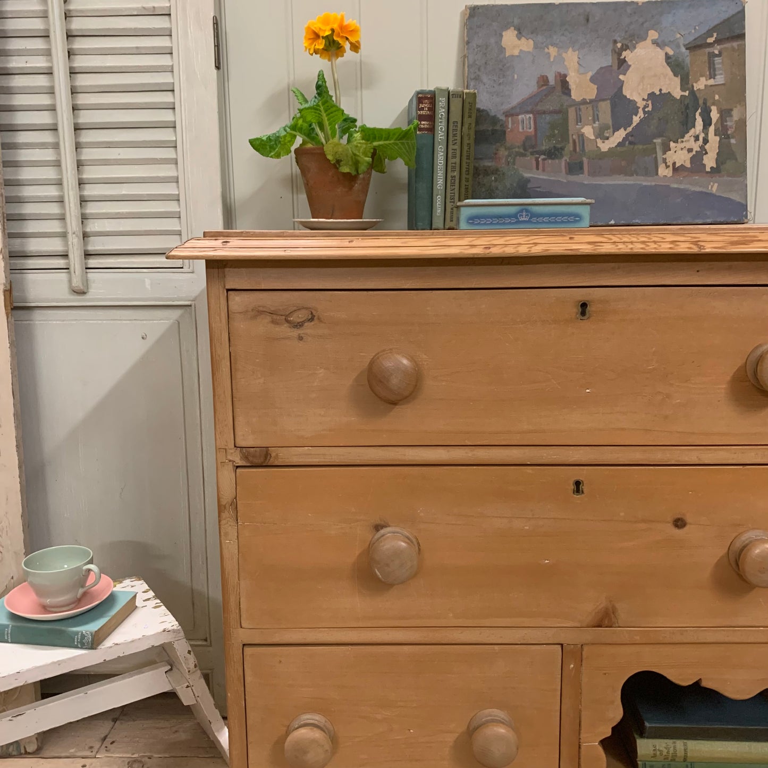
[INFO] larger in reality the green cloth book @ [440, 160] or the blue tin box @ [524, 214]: green cloth book
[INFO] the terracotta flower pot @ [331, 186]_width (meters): 0.1
